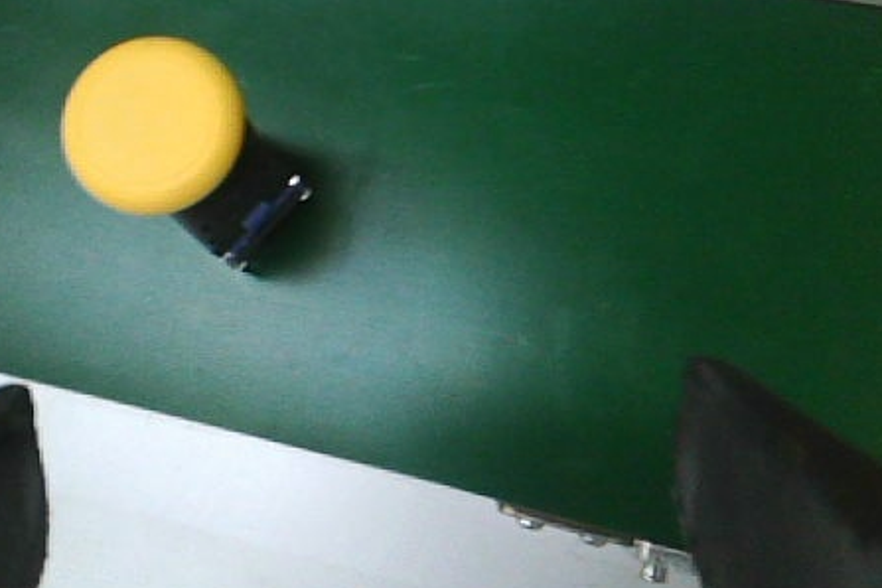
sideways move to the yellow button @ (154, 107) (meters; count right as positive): -0.041
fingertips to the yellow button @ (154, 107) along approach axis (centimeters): 8.3
